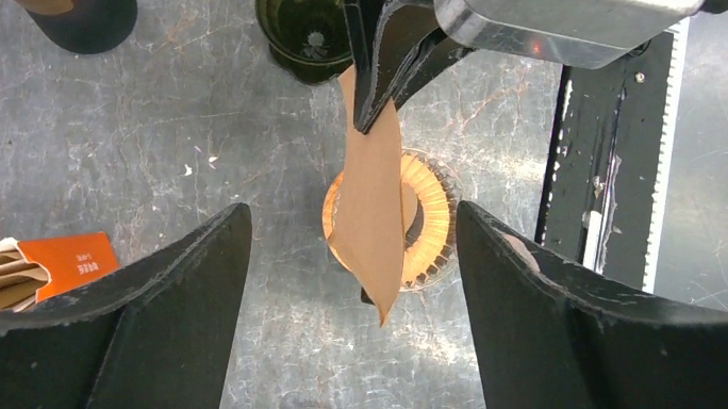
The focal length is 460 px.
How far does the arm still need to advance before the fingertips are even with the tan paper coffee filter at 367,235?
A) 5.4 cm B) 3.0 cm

B

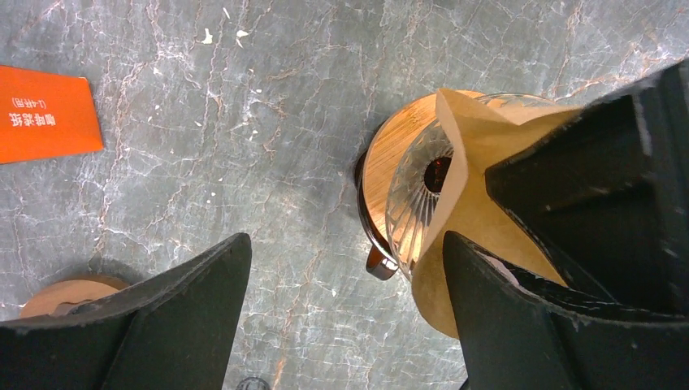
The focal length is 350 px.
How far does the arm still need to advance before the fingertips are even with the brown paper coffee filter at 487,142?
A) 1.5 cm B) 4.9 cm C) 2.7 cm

C

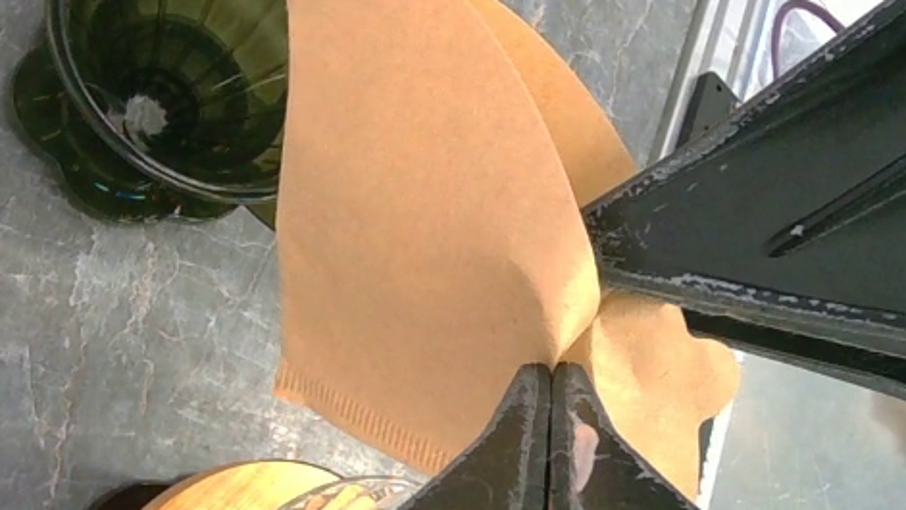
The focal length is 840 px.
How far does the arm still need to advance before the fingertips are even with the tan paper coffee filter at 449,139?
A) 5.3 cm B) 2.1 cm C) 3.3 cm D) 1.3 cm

C

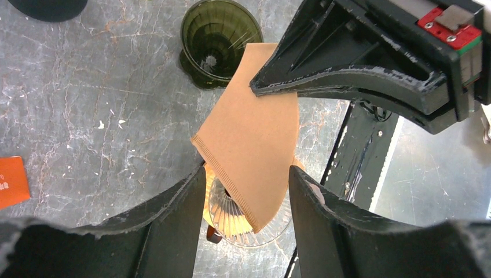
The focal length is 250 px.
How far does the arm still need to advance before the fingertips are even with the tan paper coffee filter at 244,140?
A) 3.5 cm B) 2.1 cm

A

